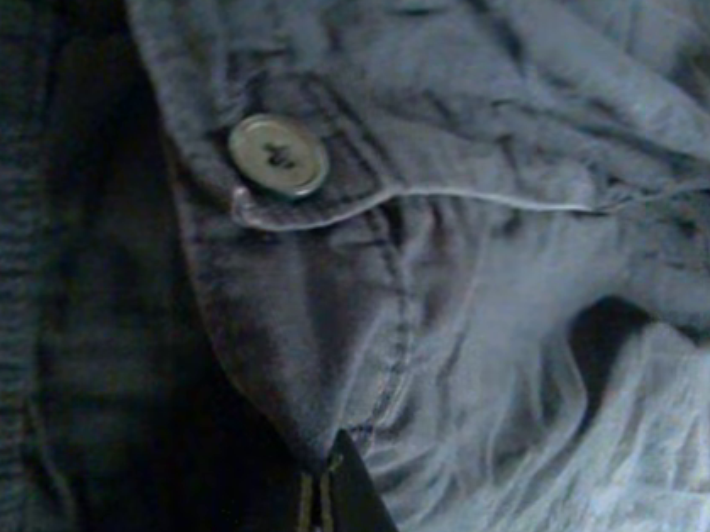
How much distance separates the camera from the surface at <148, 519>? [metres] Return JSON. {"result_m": 0.119}
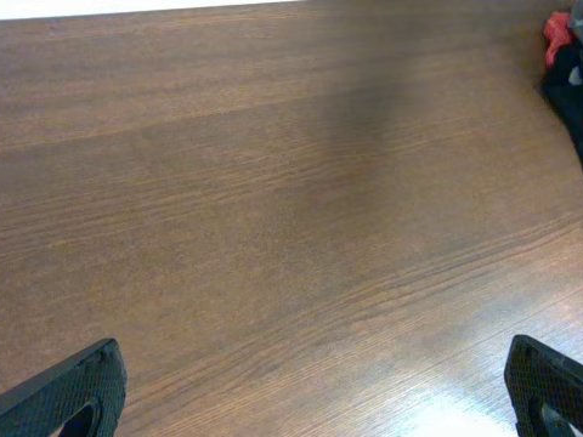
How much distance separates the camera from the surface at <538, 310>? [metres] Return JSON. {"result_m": 0.463}
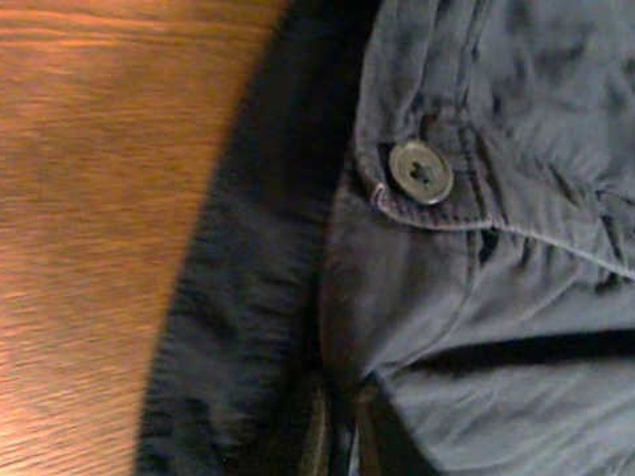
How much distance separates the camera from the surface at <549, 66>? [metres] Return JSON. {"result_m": 0.170}
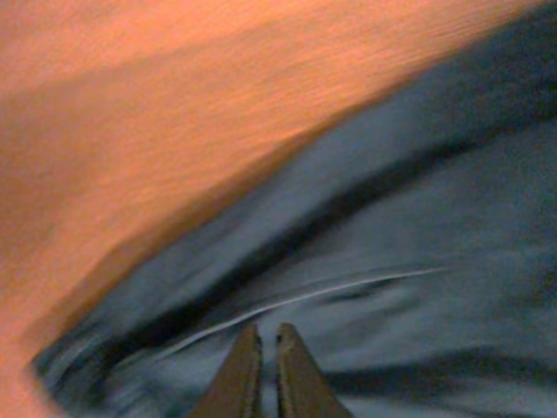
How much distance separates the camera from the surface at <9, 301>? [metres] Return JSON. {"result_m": 0.243}
